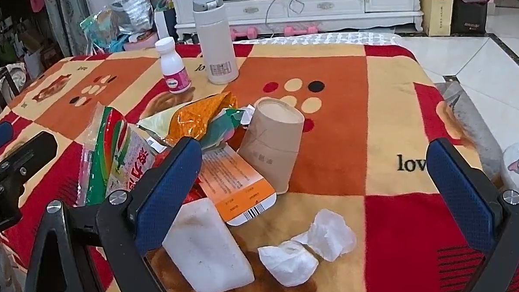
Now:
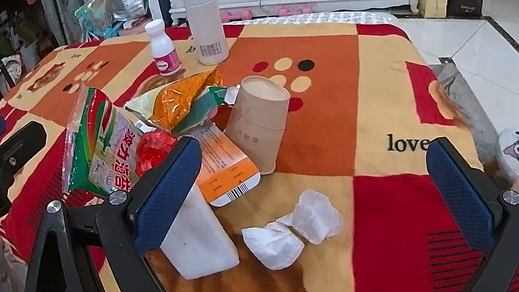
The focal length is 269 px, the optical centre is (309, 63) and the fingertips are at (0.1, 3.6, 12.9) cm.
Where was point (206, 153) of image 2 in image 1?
[221, 173]
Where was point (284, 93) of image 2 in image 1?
[298, 116]
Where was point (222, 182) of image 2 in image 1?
[239, 202]
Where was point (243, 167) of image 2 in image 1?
[259, 188]
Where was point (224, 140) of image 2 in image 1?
[238, 160]
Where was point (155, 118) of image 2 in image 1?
[170, 138]
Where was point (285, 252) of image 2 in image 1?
[300, 269]
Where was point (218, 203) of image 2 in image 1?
[235, 223]
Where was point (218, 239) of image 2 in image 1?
[234, 257]
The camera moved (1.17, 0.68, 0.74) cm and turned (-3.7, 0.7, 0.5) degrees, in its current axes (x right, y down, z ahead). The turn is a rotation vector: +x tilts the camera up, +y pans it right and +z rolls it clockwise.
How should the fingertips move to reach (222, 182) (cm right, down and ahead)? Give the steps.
Same point in image 1: (239, 202)
Lens distortion: large, but it has little effect on this depth
Without the rotation = (239, 202) rotated by (3.7, -0.7, -0.5) degrees = (239, 182)
Disparity in x = 239 - 222 = 17 px
Pixels from centre = 239 - 309 = -70 px
Depth = (focal length * move right - pixels from centre * move ahead) / disparity = (269 * 1.17 - (-70) * 0.74) / 17 = (314.73 - (-51.8)) / 17 = 366.53 / 17 = 21.6 cm
Right of the camera: about -7.8 cm
Down from the camera: about 10.6 cm
Offset = (right, down, depth) - fingertips = (-7.8, 10.6, 21.6) - (0.1, 3.6, 12.9) = (-7.9, 7.0, 8.7) cm
Between the fingers? no
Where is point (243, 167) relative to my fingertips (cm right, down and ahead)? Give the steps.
Same point in image 1: (259, 188)
Lens distortion: large, but it has little effect on this depth
Without the rotation = (259, 188) rotated by (3.7, -0.7, -0.5) degrees = (258, 168)
Disparity in x = 258 - 243 = 15 px
Pixels from centre = 258 - 309 = -51 px
Depth = (focal length * move right - pixels from centre * move ahead) / disparity = (269 * 1.17 - (-51) * 0.74) / 15 = (314.73 - (-37.74)) / 15 = 352.47 / 15 = 23.5 cm
Right of the camera: about -6.3 cm
Down from the camera: about 9.8 cm
Offset = (right, down, depth) - fingertips = (-6.3, 9.8, 23.5) - (0.1, 3.6, 12.9) = (-6.4, 6.2, 10.6) cm
Between the fingers? no
